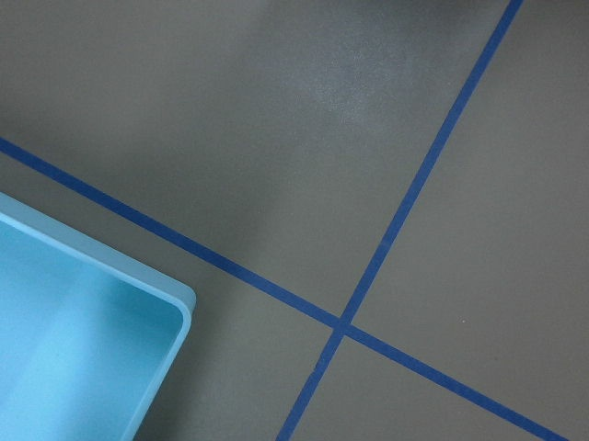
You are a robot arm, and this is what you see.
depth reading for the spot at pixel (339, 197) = 363 millimeters.
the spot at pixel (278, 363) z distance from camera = 355 millimeters.
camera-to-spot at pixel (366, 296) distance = 362 millimeters.
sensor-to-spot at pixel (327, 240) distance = 361 millimeters.
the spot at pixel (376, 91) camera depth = 369 millimeters.
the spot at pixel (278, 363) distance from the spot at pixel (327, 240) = 111 millimeters.
